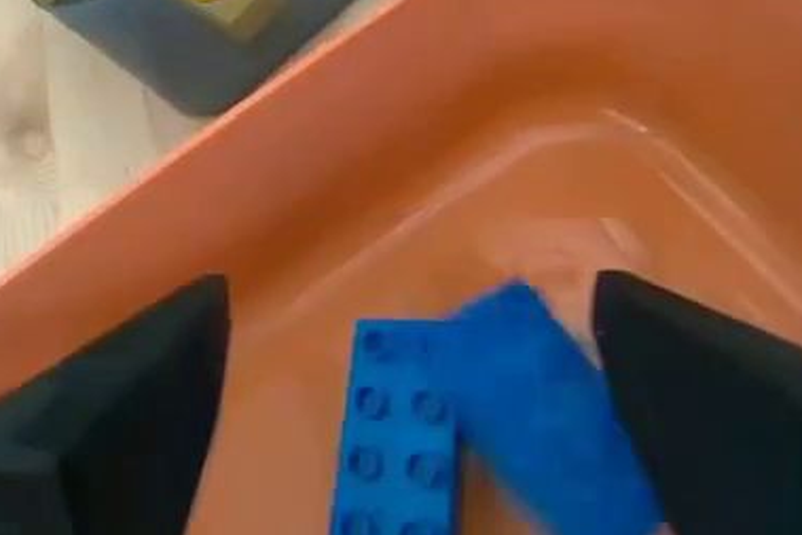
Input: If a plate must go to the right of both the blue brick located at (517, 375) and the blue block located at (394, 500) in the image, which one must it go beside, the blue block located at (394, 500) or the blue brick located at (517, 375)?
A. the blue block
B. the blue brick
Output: B.
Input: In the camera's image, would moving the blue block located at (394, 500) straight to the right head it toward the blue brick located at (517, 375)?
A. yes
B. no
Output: A.
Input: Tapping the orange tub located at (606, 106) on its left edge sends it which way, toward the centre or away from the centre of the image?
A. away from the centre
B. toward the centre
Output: A.
